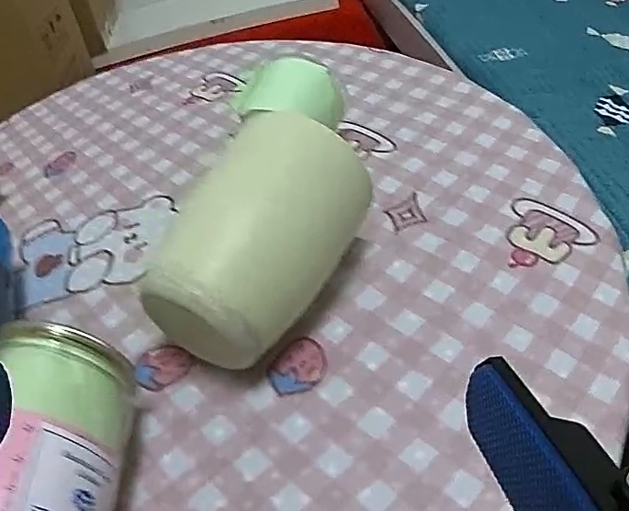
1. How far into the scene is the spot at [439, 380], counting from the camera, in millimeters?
Depth: 239 mm.
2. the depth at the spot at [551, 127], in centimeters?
Maybe 80.4 cm.
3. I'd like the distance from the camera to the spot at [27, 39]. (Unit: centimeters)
The depth is 91.0 cm.
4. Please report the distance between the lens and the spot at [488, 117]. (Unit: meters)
0.368 m.
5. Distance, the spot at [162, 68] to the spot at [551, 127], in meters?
I'd say 0.596 m.
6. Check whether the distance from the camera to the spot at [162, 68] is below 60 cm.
Yes
